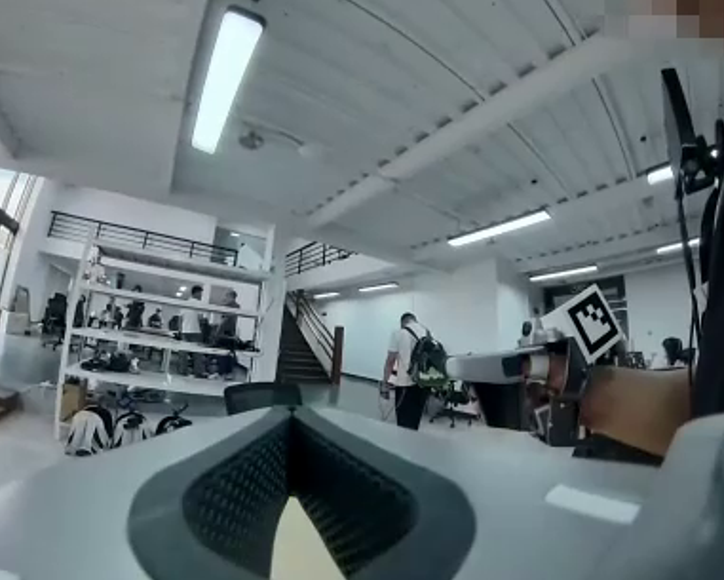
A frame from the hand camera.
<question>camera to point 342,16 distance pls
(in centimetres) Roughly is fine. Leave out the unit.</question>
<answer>120</answer>
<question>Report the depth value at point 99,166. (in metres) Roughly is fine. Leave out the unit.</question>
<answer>2.19</answer>
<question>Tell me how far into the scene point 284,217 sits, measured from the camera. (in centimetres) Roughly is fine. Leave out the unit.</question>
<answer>366</answer>
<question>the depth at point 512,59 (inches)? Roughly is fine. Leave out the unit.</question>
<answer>59</answer>
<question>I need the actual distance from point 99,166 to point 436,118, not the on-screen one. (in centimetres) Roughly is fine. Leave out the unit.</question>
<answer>354</answer>
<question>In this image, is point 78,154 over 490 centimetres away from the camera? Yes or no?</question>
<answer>No</answer>
